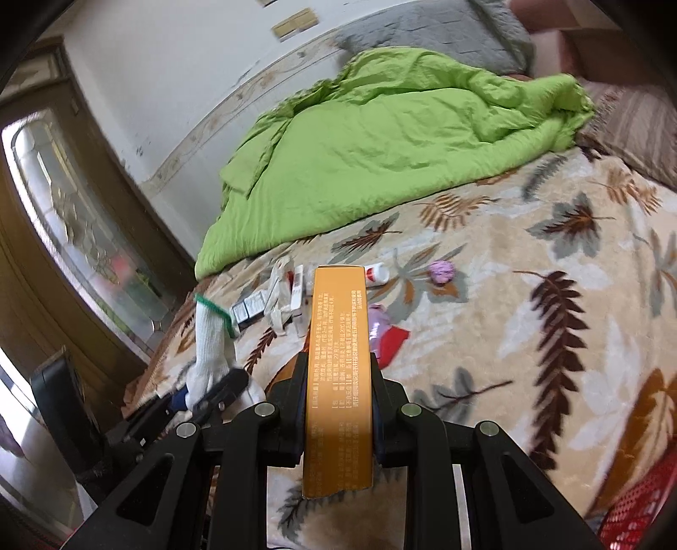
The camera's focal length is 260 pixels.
Q1. Point to the long orange carton, then give the depth in centimeters.
A1. (x=339, y=364), 10 cm

Q2. Is a purple crumpled ball visible?
A2. yes

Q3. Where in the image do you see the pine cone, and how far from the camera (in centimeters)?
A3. no pine cone visible

Q4. I need the actual distance from pixel (x=308, y=141) to pixel (x=324, y=349), not the on-screen one. Use centimeters. Round it. Digits only.
A4. 69

Q5. For pixel (x=355, y=409) and pixel (x=457, y=190), which is farther from the camera?
A5. pixel (x=457, y=190)

Q6. Find a leaf-patterned blanket and give the pixel.
A6. (x=529, y=339)

Q7. Give the pixel coordinates of a white-and-red tube.
A7. (x=377, y=274)

